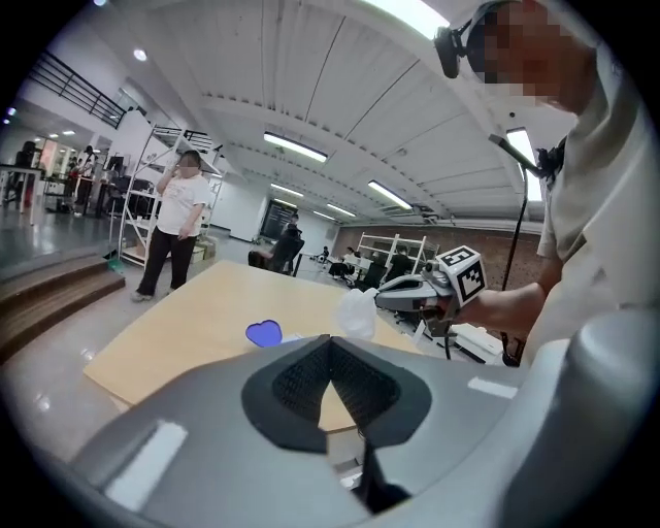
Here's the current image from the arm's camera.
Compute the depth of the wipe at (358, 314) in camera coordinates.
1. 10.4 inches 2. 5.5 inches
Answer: 1
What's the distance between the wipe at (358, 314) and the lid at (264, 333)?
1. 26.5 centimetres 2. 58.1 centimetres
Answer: 1
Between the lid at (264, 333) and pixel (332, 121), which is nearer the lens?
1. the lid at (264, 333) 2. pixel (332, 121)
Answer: 1
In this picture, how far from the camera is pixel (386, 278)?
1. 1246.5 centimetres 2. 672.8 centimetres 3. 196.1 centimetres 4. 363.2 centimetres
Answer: 4
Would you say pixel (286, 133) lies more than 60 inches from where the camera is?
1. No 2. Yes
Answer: 2
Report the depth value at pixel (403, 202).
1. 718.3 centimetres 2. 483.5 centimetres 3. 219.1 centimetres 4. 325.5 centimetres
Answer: 4
